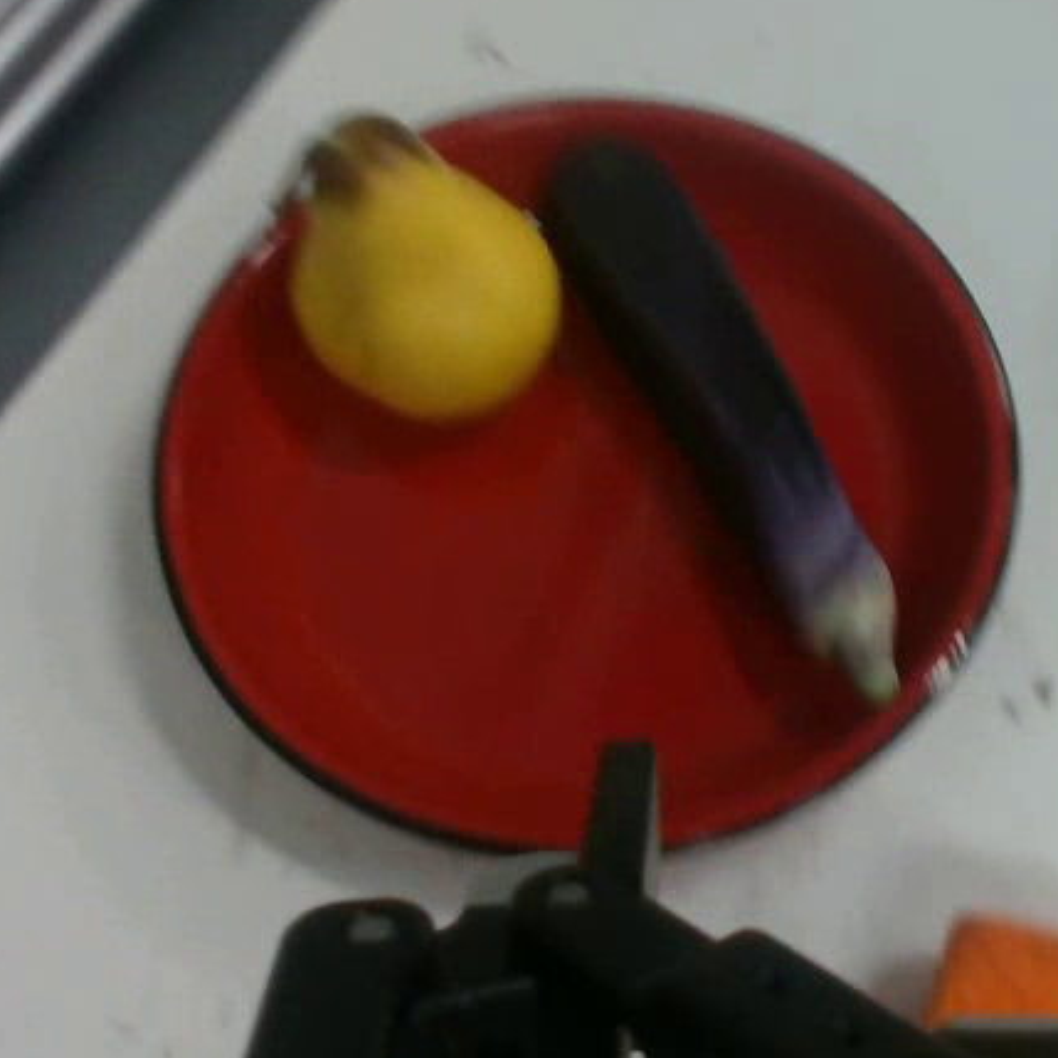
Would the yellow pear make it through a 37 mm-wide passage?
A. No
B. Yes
A
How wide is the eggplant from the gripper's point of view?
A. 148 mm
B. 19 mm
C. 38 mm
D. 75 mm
C
